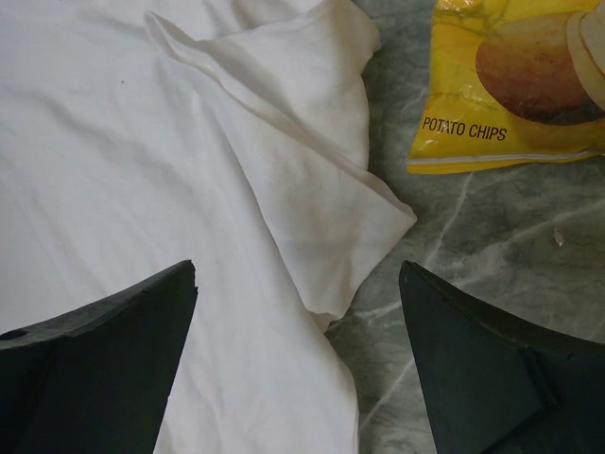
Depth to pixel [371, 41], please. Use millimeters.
164 millimeters.

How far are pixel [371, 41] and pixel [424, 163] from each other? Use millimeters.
60 millimeters.

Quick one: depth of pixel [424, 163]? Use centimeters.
15.8 centimeters.

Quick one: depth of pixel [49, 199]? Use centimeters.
27.1 centimeters.

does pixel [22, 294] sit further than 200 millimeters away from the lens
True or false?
True.

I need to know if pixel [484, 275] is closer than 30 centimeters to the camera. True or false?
True.

